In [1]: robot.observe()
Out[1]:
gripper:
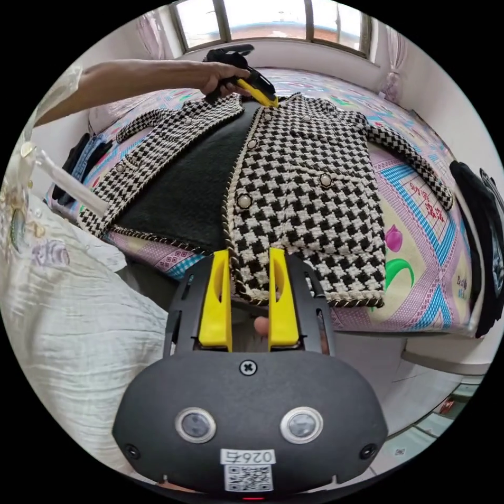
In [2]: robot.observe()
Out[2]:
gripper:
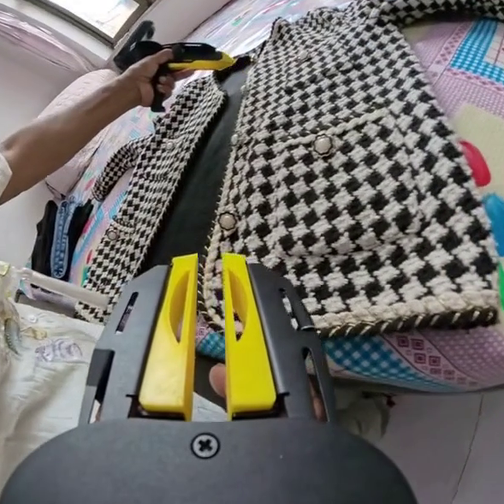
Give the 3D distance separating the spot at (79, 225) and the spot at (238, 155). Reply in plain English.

Just about 0.844 m.

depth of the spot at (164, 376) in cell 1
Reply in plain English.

Depth: 0.039 m.

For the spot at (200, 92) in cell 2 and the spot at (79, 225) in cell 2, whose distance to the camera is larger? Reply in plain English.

The spot at (79, 225) in cell 2.

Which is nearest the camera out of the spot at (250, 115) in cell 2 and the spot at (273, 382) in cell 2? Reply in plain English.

The nearer one is the spot at (273, 382) in cell 2.

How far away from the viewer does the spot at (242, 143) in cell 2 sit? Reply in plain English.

Depth: 0.318 m.

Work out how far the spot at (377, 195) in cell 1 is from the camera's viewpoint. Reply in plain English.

0.182 m from the camera.

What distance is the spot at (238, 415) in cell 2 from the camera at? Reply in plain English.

0.059 m, roughly.

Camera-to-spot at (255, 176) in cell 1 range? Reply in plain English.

Approximately 0.216 m.

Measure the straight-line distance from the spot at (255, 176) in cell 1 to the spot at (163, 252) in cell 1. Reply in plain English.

approx 0.184 m

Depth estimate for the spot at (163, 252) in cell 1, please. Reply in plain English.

Close to 0.211 m.

